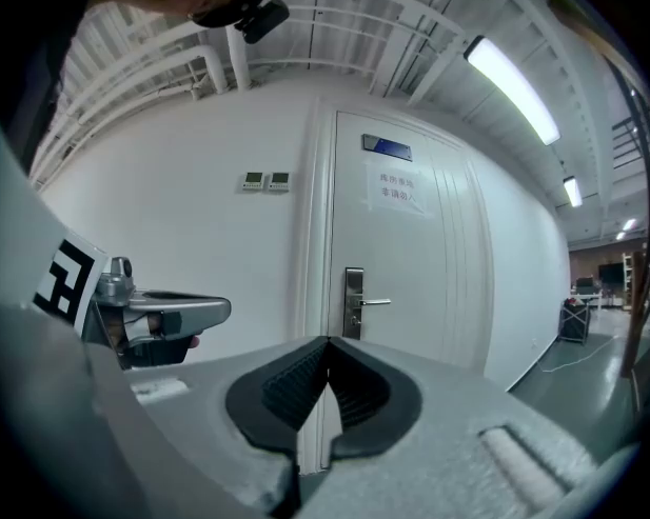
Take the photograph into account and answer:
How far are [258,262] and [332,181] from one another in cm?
43.8

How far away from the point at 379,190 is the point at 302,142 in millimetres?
410

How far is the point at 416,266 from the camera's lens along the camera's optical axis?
630 mm

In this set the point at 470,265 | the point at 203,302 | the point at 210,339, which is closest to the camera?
the point at 203,302

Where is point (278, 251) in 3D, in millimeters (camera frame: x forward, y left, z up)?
(567, 168, 30)

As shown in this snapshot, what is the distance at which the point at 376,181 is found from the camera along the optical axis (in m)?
0.651

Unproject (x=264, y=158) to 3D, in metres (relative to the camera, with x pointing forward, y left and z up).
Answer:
(0.593, 0.260, 0.432)

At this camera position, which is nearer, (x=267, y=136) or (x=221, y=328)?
(x=221, y=328)

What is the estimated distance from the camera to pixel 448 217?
0.679m

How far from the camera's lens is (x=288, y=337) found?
54.0 cm

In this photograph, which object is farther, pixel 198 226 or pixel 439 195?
pixel 439 195

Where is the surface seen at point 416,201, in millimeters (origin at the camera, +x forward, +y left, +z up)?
(665, -434, 274)

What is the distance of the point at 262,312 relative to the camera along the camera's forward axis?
53.9 cm

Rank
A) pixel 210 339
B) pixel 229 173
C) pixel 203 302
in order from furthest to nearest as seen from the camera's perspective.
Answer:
pixel 229 173 → pixel 210 339 → pixel 203 302

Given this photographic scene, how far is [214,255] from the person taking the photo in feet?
1.759

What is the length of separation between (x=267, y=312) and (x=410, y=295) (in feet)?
1.873

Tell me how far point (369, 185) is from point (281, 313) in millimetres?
629

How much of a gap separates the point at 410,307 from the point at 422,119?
48.13 inches

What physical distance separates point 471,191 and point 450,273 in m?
0.586

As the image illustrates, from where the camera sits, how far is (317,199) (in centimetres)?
59.6

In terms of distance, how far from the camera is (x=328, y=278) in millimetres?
584

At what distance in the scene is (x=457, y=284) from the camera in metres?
0.646
